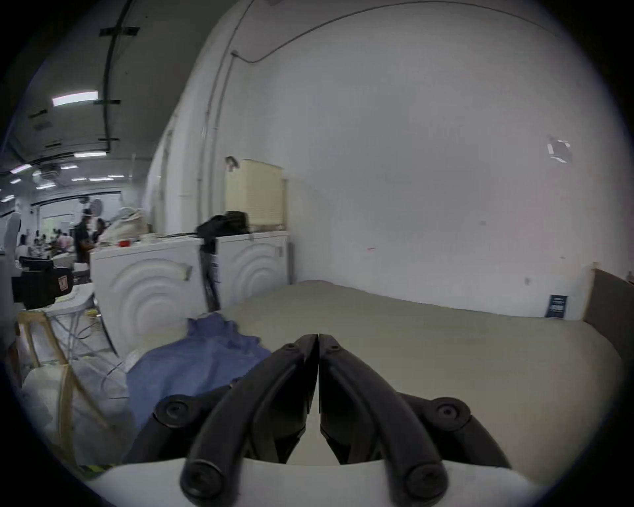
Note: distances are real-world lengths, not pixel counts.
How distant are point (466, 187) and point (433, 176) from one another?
0.20 m

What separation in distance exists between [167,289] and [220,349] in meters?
0.47

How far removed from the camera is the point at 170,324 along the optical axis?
0.73 meters

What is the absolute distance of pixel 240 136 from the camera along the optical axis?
6.127 ft

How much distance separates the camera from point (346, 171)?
1173 mm

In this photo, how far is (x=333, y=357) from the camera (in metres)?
0.08

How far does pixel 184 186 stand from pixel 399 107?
8.538 ft

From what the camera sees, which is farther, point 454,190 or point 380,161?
point 380,161

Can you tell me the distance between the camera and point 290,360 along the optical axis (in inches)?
2.98

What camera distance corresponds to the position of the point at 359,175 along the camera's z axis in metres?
1.13

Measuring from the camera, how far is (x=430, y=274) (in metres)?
0.94

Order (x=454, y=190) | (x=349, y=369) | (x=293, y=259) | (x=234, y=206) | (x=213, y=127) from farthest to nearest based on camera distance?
(x=213, y=127) > (x=293, y=259) > (x=234, y=206) > (x=454, y=190) > (x=349, y=369)

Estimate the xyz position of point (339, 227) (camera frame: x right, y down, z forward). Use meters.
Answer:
(0.155, -0.180, 1.264)

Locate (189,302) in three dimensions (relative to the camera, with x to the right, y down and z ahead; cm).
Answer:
(-67.2, 25.6, 81.8)

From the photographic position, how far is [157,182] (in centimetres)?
233.8

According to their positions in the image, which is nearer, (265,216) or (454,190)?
(454,190)

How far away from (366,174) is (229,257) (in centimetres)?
95.2

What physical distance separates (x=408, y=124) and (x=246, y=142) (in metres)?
1.69

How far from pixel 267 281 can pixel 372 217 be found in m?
0.78

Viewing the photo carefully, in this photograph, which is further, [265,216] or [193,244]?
[265,216]

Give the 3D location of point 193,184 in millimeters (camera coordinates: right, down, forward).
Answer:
(-1724, -971, 2136)

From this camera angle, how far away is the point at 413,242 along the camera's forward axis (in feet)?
3.23

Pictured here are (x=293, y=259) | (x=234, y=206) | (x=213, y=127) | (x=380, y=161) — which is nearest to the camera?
(x=380, y=161)
